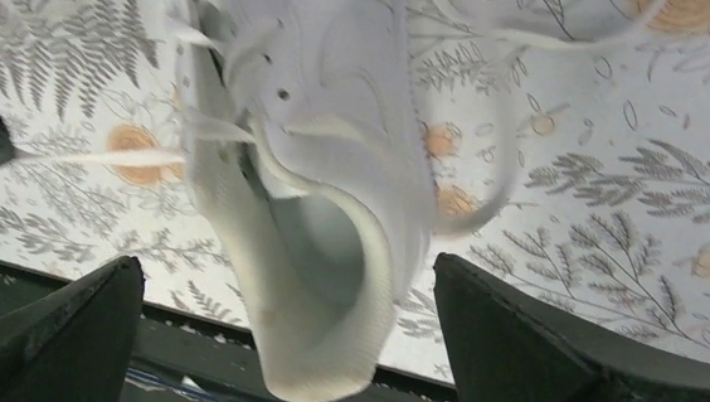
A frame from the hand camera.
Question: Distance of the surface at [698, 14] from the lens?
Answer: 230 millimeters.

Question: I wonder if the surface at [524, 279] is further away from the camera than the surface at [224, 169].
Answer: Yes.

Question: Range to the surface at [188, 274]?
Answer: 357 millimeters.

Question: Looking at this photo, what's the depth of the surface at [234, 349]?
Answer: 376 millimeters.

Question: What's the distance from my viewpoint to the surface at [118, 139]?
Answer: 322 millimeters.

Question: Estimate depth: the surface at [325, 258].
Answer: 242 millimeters.

